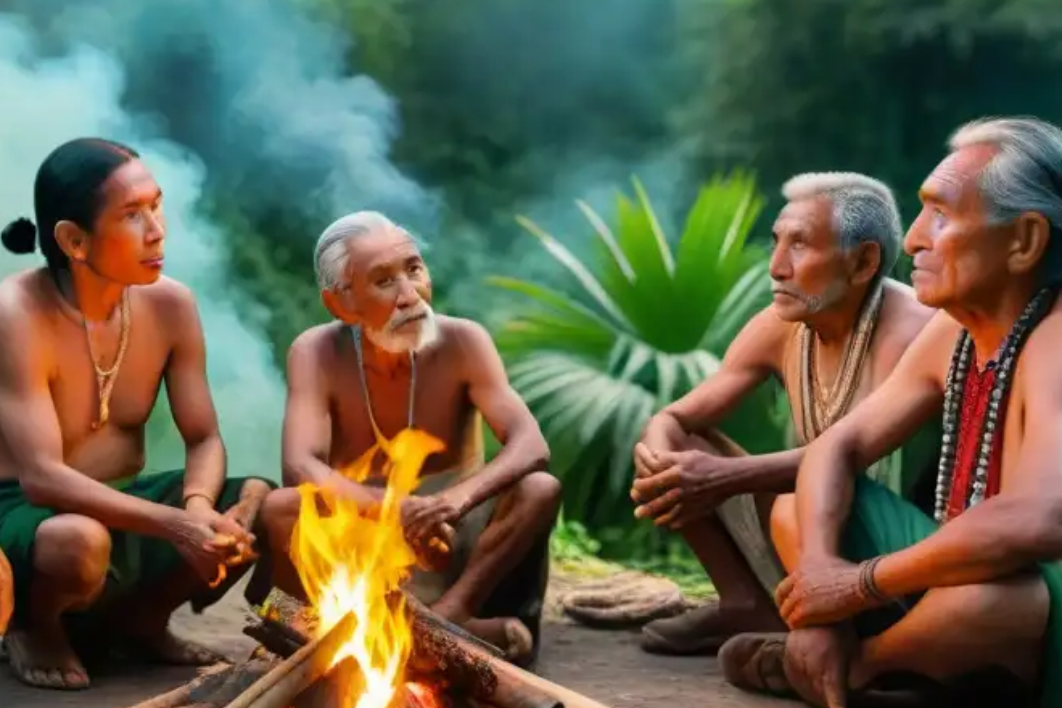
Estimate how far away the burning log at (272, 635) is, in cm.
358.4
